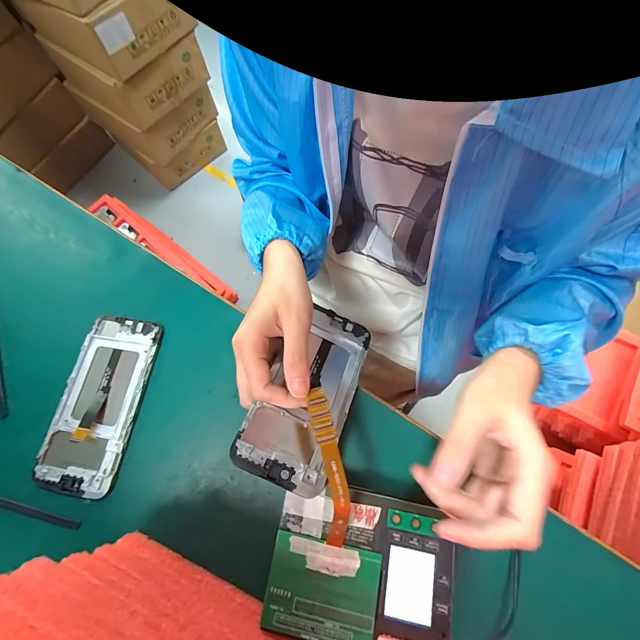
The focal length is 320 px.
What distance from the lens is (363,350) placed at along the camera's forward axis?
305 millimetres

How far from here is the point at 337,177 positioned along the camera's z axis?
0.979 feet

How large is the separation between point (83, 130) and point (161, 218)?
40.3 cm

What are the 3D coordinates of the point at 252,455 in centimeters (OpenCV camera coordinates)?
(-5.0, 9.9, 23.3)

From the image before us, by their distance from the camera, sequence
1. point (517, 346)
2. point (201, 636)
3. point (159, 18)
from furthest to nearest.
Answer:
point (159, 18) > point (517, 346) > point (201, 636)

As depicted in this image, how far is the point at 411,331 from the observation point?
0.436 metres

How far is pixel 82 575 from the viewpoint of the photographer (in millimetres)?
194

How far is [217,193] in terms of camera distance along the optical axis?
1.697 meters

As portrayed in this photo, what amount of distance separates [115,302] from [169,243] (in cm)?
61.8

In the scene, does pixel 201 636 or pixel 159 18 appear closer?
pixel 201 636

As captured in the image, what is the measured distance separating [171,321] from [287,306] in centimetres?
54.6

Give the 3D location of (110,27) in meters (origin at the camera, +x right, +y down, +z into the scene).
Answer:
(-0.530, -0.742, 0.807)

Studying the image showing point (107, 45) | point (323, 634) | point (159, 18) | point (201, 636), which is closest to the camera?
point (201, 636)

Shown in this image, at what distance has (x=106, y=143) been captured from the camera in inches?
53.38

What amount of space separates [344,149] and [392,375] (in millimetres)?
337

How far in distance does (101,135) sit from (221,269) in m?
0.728

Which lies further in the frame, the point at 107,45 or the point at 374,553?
the point at 107,45

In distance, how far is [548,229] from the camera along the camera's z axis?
0.808 feet

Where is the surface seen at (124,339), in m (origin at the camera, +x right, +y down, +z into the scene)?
(-0.195, 0.020, 0.317)

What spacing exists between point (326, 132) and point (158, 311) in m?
0.556

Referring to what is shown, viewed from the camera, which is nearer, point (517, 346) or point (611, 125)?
point (611, 125)

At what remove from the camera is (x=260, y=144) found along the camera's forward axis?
34.5cm

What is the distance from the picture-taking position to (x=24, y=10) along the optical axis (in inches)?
36.54
